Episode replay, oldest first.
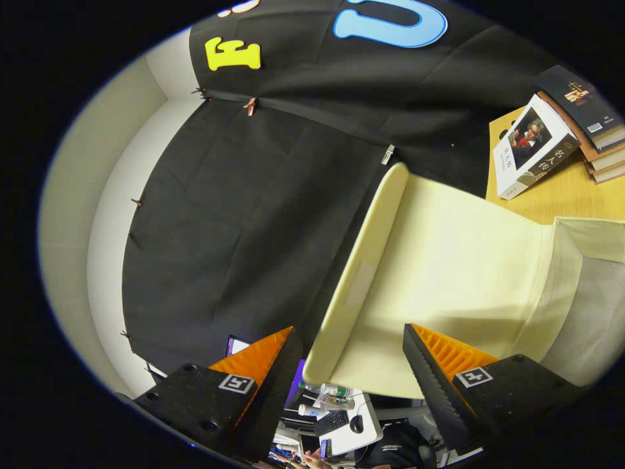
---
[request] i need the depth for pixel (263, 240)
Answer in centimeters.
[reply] 87.7 cm
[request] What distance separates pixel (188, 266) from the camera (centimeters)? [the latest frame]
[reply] 87.8 cm
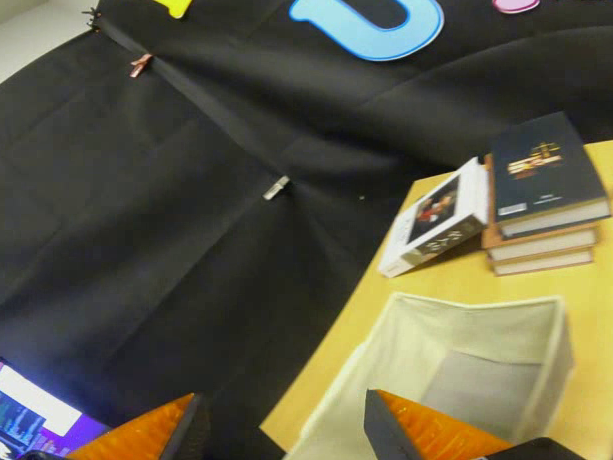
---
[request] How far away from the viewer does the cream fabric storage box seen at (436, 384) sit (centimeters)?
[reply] 39.4 cm
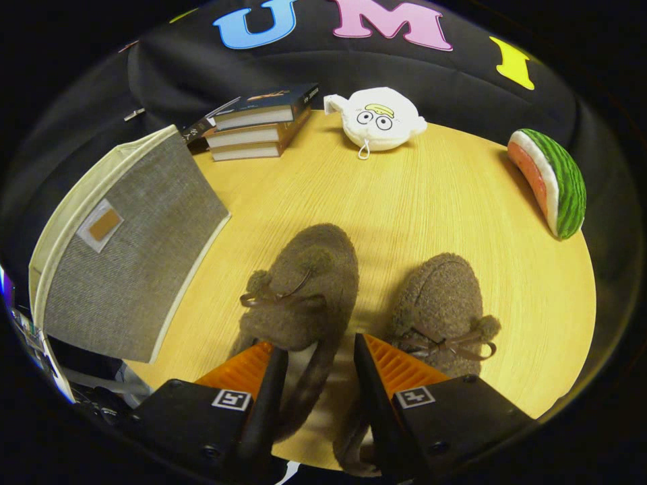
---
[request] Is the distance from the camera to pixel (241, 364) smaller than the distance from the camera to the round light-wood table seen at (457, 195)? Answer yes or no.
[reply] Yes
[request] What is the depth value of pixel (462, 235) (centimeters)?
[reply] 24.1 cm
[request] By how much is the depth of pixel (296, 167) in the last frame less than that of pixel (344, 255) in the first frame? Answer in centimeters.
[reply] 49.1 cm
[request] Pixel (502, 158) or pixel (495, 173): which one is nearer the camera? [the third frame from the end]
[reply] Pixel (502, 158)
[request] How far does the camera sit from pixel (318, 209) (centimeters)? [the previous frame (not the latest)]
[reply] 120.5 cm
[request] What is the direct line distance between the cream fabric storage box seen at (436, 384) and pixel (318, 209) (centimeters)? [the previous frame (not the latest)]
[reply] 88.9 cm
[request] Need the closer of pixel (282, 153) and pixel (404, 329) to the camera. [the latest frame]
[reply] Pixel (404, 329)
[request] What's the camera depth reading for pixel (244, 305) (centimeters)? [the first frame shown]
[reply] 86.3 cm
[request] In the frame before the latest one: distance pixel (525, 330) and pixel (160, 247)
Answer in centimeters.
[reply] 95.7 cm
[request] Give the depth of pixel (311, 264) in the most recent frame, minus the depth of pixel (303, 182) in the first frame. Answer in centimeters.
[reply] -72.8 cm
